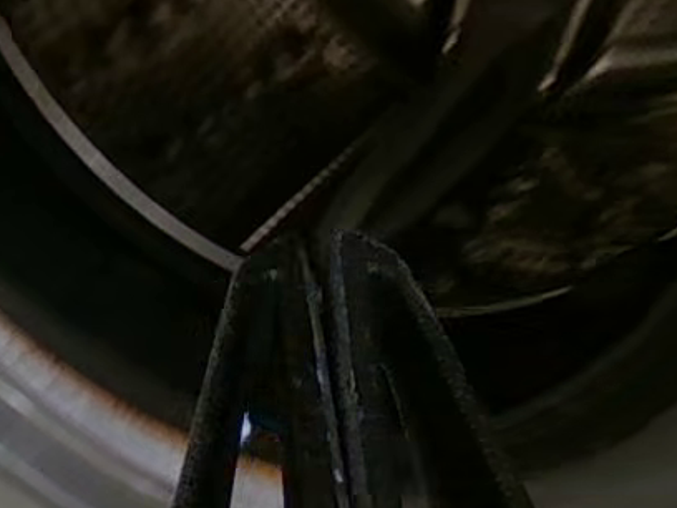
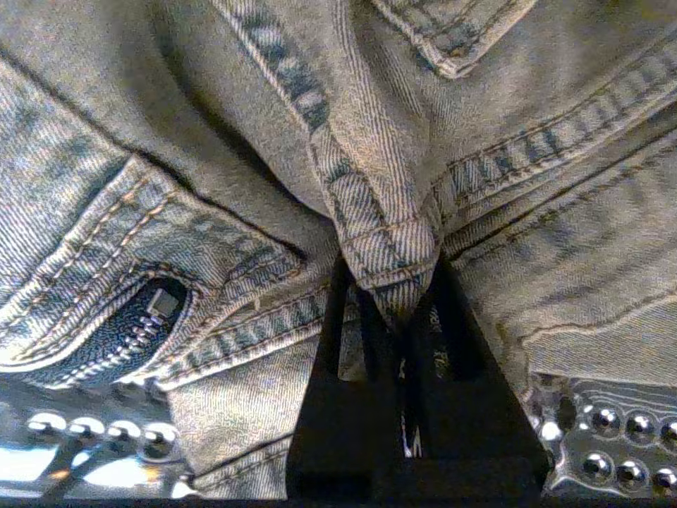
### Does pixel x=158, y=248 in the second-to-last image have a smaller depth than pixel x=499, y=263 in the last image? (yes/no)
No

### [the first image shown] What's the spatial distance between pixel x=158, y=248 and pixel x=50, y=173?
Around 7cm

